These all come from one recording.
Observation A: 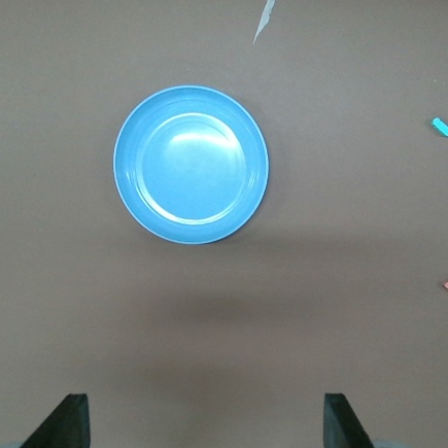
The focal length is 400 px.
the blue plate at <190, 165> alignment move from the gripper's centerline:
Left 45 millimetres; up 143 millimetres
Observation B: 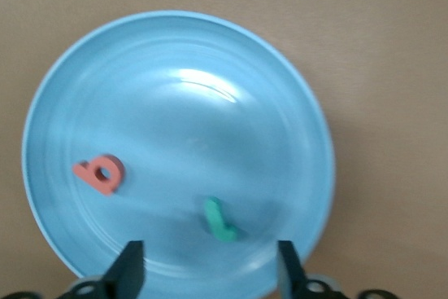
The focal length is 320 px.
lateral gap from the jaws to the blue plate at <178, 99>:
Left 24 millimetres
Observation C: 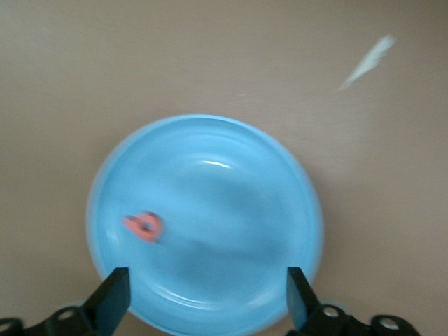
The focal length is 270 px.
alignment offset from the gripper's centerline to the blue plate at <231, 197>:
Right 15 millimetres; up 32 millimetres
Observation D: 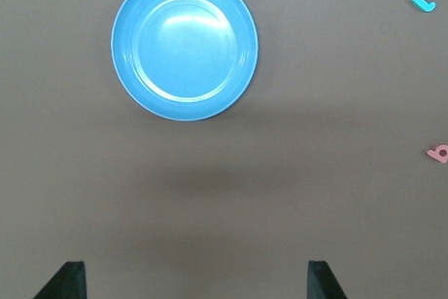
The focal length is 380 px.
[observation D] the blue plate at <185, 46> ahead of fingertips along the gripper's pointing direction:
371 millimetres
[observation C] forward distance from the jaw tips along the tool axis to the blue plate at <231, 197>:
84 millimetres
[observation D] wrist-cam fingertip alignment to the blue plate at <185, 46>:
Left 40 millimetres; up 142 millimetres
